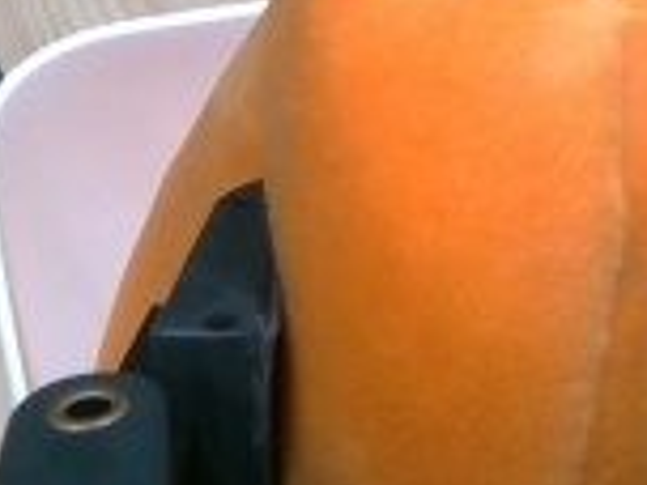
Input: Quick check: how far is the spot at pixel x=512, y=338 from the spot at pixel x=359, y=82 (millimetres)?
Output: Roughly 23 mm in a straight line.
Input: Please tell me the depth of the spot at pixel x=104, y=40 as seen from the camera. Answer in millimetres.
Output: The camera is 188 mm from the spot at pixel x=104, y=40.
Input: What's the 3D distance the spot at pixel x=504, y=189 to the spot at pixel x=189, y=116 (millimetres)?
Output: Estimated: 155 mm.
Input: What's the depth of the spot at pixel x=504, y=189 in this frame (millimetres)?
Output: Maybe 69 mm.
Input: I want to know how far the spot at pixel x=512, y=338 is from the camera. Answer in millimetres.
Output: 68 mm from the camera.
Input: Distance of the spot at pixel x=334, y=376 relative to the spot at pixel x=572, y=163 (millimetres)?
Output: Around 25 mm.
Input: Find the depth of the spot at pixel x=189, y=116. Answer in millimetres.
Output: Depth: 215 mm.
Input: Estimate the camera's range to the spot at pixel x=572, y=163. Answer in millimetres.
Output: Its depth is about 69 mm.
